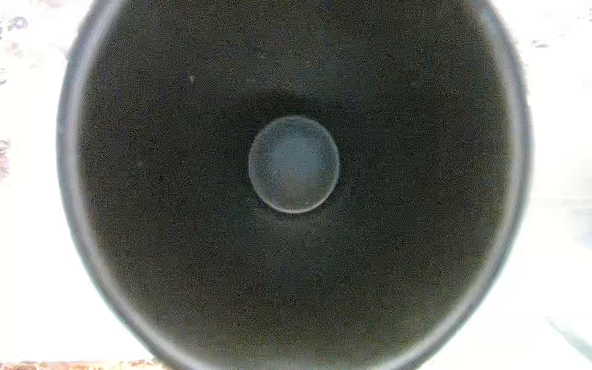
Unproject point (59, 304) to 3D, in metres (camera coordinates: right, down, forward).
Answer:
(-0.163, 0.078, 0.143)

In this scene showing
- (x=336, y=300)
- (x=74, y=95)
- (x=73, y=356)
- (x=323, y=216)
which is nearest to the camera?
(x=74, y=95)

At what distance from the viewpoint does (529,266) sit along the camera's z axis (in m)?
0.161

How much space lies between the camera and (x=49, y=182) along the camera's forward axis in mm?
135

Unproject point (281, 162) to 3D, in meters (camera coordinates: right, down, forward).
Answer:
(-0.010, -0.013, 0.136)

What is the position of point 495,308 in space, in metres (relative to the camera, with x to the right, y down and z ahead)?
(0.155, 0.091, 0.161)

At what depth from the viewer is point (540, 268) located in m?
0.162

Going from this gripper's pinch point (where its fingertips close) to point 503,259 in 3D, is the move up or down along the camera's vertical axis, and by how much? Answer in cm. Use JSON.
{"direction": "up", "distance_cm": 3.6}

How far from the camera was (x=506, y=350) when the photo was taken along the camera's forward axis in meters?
0.162

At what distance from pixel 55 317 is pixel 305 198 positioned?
0.189 metres

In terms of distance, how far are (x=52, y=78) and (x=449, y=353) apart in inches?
13.29

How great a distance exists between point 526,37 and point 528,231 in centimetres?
13.8

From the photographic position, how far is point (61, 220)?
0.465 feet

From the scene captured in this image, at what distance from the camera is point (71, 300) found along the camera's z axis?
144mm

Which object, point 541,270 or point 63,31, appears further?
point 541,270

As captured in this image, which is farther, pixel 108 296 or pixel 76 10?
pixel 76 10

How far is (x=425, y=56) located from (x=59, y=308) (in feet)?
0.799

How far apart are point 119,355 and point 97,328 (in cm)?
2.4

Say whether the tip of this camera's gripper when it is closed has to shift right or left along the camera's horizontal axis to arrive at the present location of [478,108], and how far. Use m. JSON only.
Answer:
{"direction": "right", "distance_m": 0.044}

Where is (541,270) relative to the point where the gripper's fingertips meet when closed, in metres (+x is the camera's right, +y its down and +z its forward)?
(0.193, 0.013, 0.068)

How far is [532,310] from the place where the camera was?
16.2 centimetres

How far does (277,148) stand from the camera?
134 mm

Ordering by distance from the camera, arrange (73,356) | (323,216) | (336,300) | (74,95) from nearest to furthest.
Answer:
(74,95) → (336,300) → (323,216) → (73,356)

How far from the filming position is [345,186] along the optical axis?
123 mm

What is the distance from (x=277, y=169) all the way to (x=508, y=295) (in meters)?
0.201

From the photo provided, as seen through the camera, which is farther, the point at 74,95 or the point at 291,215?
the point at 291,215

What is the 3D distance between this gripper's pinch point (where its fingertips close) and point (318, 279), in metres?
0.029
